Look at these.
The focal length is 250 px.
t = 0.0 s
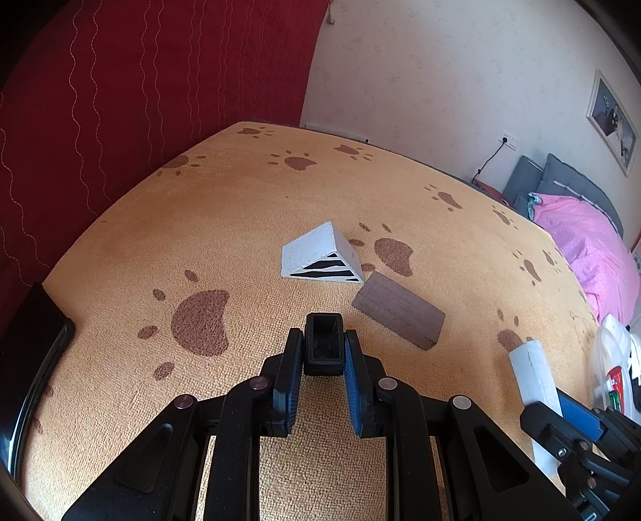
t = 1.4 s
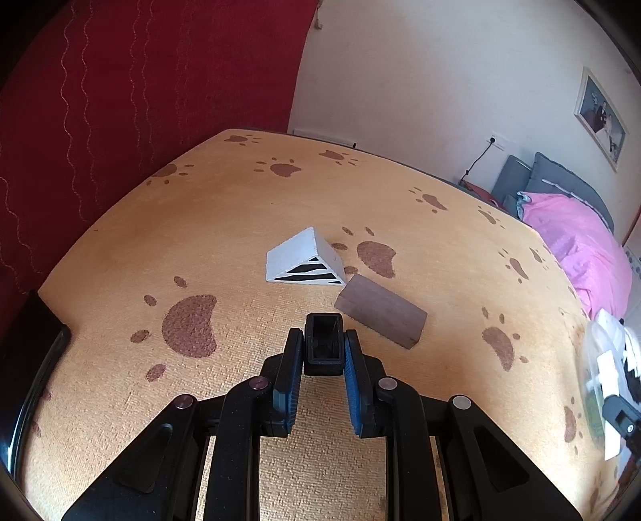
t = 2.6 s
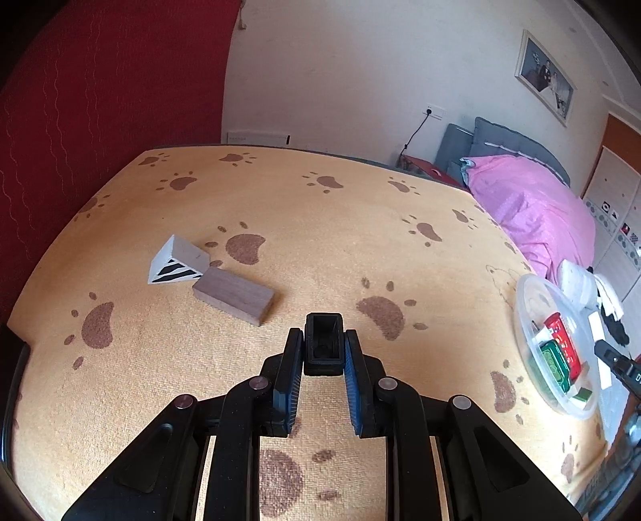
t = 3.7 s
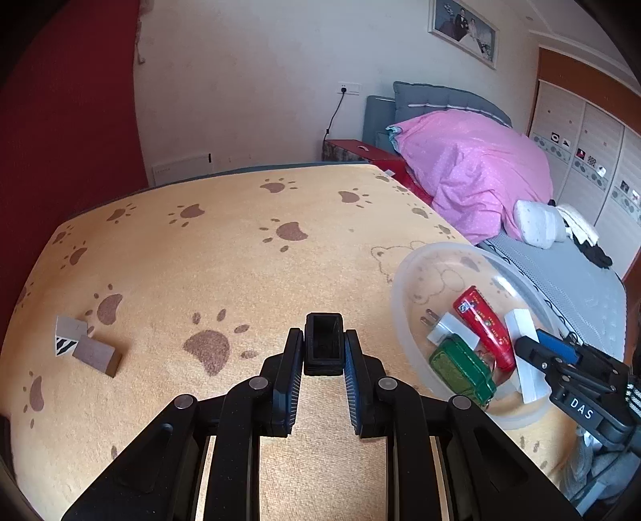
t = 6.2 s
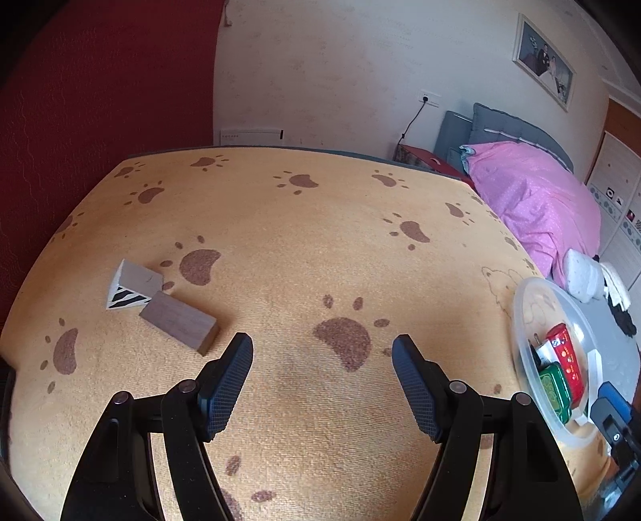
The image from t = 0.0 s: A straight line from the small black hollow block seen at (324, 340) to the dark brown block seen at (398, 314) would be 5.4 cm long.
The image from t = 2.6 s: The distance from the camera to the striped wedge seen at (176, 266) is 17.2 cm.
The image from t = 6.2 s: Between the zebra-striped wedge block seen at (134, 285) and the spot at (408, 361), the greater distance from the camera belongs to the zebra-striped wedge block seen at (134, 285).
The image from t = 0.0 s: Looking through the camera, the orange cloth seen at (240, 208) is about 20.2 cm away.
